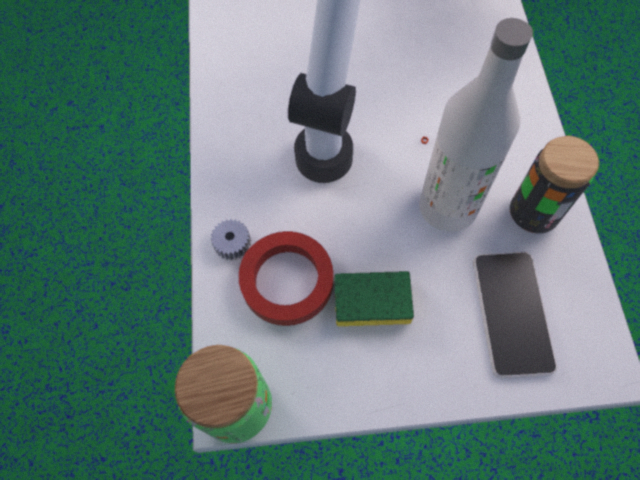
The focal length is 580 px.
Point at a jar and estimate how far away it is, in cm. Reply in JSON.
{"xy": [223, 394], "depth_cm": 53.6}
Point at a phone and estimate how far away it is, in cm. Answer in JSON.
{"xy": [514, 316], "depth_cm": 67.7}
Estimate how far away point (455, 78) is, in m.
0.832
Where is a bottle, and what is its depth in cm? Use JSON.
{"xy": [475, 134], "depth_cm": 55.5}
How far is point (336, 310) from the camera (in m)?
0.666
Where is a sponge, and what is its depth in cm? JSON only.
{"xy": [373, 298], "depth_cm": 67.1}
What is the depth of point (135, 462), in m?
1.496
